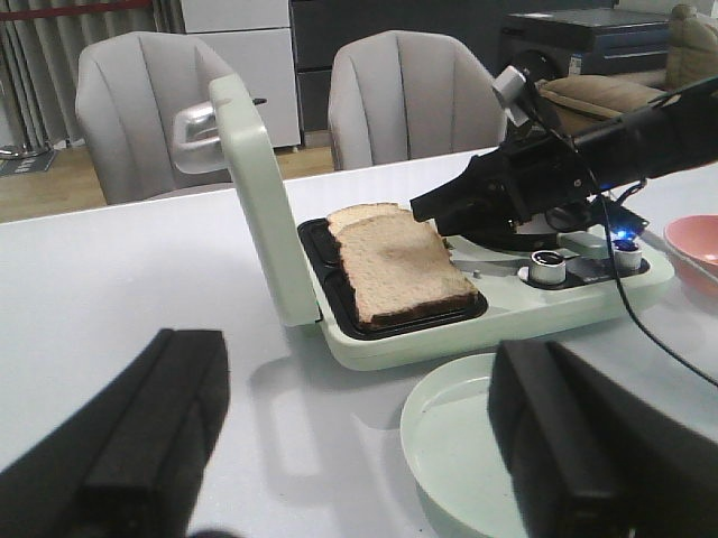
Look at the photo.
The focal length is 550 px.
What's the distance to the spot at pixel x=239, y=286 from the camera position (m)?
around 0.647 m
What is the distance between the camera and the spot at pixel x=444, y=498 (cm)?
around 38.1 cm
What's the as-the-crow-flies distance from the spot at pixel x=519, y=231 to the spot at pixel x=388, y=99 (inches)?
around 37.5 in
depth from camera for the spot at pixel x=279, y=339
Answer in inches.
around 21.7 in
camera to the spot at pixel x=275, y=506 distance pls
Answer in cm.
around 38.8 cm
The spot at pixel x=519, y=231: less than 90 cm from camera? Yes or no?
yes
